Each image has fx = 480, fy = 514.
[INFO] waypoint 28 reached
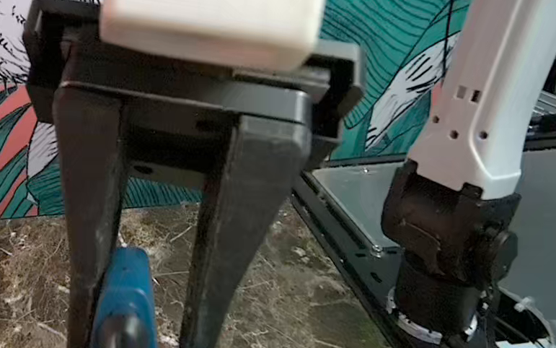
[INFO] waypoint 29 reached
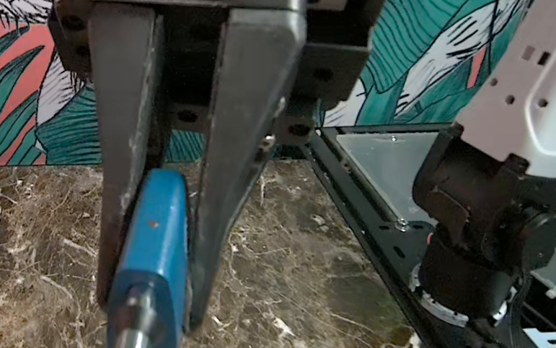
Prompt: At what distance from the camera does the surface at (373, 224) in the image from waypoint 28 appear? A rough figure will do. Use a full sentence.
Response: Relative to the camera, the surface at (373, 224) in the image from waypoint 28 sits at a depth of 0.67 m.

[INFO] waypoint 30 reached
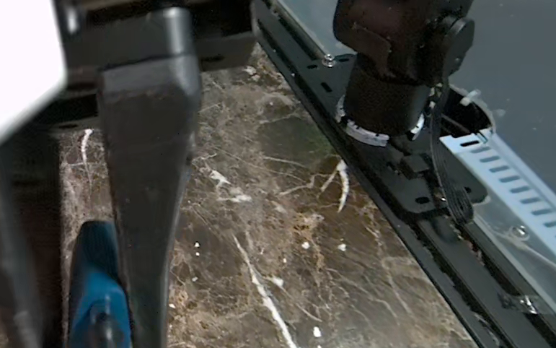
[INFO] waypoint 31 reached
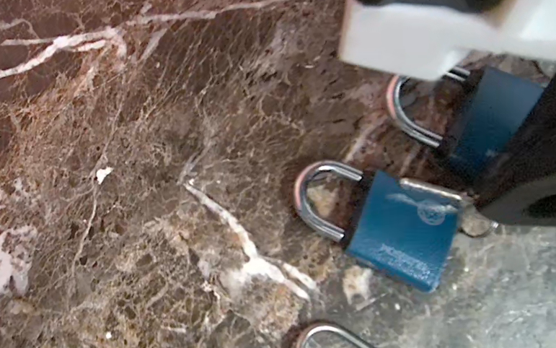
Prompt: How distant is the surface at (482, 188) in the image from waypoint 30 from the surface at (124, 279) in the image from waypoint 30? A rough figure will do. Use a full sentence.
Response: The straight-line distance between the surface at (124, 279) in the image from waypoint 30 and the surface at (482, 188) in the image from waypoint 30 is 0.40 m.

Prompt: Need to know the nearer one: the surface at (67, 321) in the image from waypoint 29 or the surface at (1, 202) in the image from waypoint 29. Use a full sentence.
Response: Between the surface at (67, 321) in the image from waypoint 29 and the surface at (1, 202) in the image from waypoint 29, the one more in the foreground is the surface at (67, 321) in the image from waypoint 29.

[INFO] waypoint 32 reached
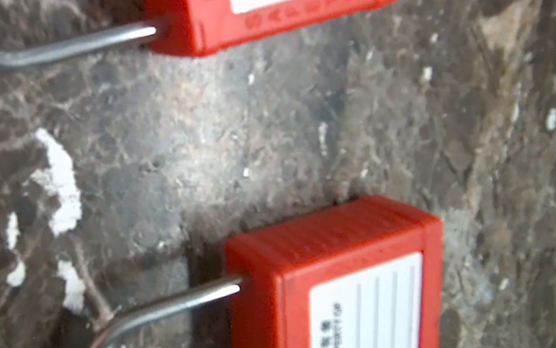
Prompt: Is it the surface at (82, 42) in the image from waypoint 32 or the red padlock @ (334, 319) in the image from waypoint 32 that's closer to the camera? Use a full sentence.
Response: Of the surface at (82, 42) in the image from waypoint 32 and the red padlock @ (334, 319) in the image from waypoint 32, the lower depth value goes to the surface at (82, 42) in the image from waypoint 32.

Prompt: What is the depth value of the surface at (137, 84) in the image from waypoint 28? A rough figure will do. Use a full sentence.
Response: The surface at (137, 84) in the image from waypoint 28 appears at a camera distance of 0.13 m.

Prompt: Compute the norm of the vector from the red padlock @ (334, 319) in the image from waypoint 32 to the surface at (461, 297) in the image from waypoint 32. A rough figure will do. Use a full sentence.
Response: The distance from the red padlock @ (334, 319) in the image from waypoint 32 to the surface at (461, 297) in the image from waypoint 32 is 0.07 m.

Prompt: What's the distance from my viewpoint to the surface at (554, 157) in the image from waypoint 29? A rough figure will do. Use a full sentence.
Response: The estimated depth of the surface at (554, 157) in the image from waypoint 29 from the camera is 0.40 m.

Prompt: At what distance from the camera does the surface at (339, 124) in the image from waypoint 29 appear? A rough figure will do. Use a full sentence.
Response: The depth of the surface at (339, 124) in the image from waypoint 29 is 0.77 m.

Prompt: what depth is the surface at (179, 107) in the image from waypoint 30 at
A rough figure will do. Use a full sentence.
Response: The distance from the camera to the surface at (179, 107) in the image from waypoint 30 is 0.10 m.

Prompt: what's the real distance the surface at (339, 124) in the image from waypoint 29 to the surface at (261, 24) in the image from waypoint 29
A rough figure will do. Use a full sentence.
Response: The surface at (339, 124) in the image from waypoint 29 and the surface at (261, 24) in the image from waypoint 29 are 0.65 m apart.

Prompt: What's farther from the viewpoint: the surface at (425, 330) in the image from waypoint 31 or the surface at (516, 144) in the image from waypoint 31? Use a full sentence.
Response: Between the surface at (425, 330) in the image from waypoint 31 and the surface at (516, 144) in the image from waypoint 31, the more distant from the lens is the surface at (425, 330) in the image from waypoint 31.

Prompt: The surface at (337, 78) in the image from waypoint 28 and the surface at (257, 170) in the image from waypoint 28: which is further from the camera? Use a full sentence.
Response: Depth comparison of the surface at (337, 78) in the image from waypoint 28 and the surface at (257, 170) in the image from waypoint 28: the farther is the surface at (337, 78) in the image from waypoint 28.

